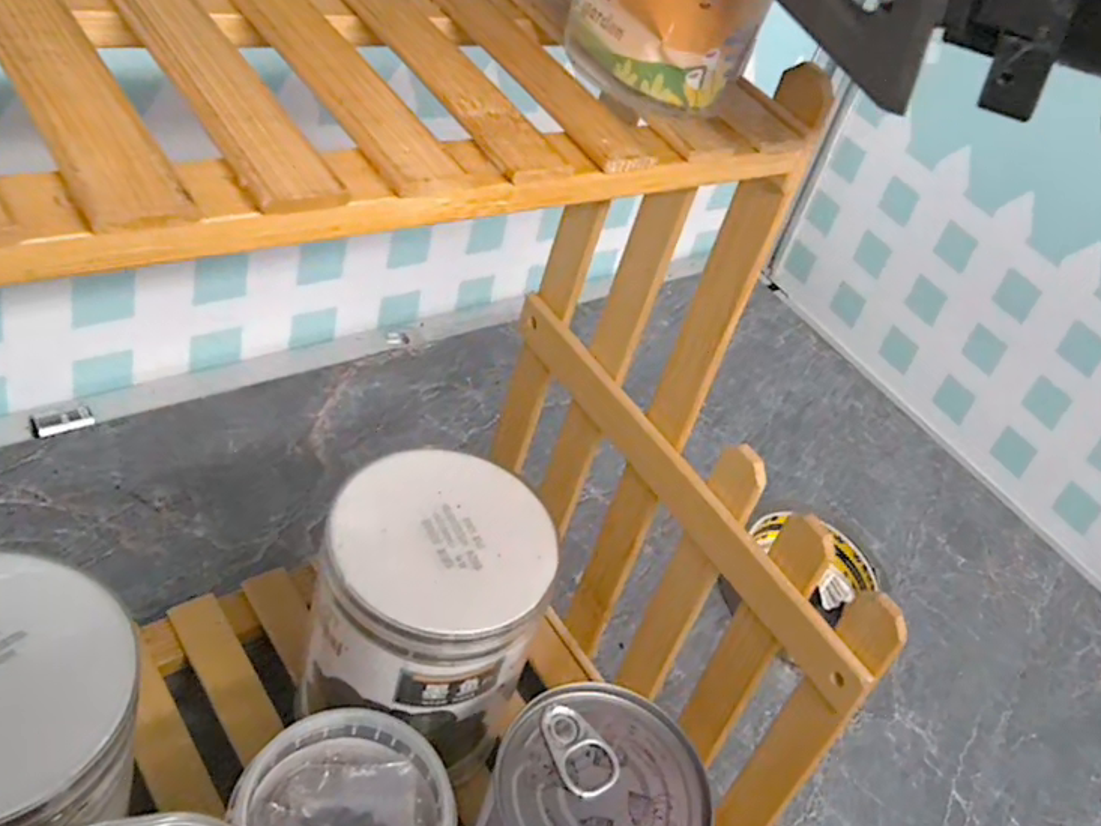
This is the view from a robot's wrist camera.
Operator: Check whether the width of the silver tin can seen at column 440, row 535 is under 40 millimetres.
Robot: No.
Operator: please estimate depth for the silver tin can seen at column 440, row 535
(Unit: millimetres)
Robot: It's about 363 millimetres away.
